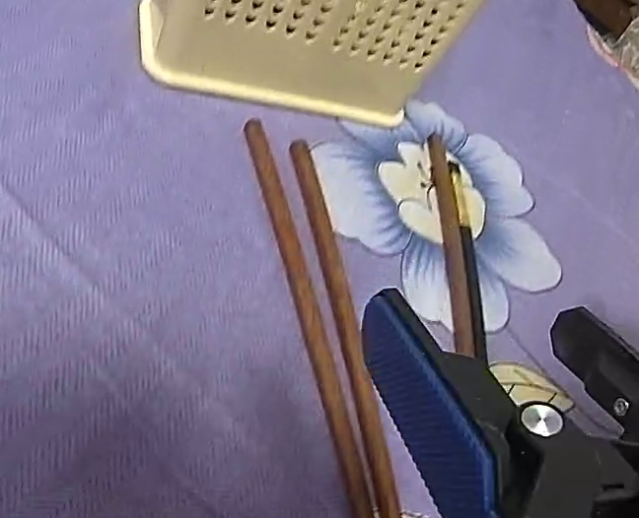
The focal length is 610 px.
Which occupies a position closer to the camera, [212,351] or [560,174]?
[212,351]

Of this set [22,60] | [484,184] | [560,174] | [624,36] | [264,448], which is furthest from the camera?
[624,36]

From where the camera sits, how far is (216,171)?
0.733ft

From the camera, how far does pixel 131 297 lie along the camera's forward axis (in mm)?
179

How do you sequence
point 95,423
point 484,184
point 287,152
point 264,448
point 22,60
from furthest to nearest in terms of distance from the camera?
1. point 484,184
2. point 287,152
3. point 22,60
4. point 264,448
5. point 95,423

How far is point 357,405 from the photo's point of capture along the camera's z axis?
199 mm

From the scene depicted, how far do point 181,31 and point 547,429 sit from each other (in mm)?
198

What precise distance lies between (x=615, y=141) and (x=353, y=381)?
330 millimetres

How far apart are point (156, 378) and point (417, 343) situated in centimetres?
9.1

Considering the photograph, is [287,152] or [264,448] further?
[287,152]

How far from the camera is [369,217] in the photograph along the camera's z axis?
25.1 centimetres

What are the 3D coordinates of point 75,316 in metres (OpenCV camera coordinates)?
(-0.070, 0.019, 0.166)

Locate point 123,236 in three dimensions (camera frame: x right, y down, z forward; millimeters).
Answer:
(-63, -7, 189)

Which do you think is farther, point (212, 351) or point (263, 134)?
point (263, 134)

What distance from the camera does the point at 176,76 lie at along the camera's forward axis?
0.237 m

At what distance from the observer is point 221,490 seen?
162mm

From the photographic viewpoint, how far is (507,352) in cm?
24.8

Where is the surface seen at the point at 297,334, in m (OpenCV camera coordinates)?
(-0.007, 0.025, 0.203)

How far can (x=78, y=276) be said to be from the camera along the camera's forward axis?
17.4cm

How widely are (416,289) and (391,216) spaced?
0.035 m

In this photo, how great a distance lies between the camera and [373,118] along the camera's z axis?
0.286 metres

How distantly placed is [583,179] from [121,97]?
0.282 m

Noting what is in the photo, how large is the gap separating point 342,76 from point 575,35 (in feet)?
1.167
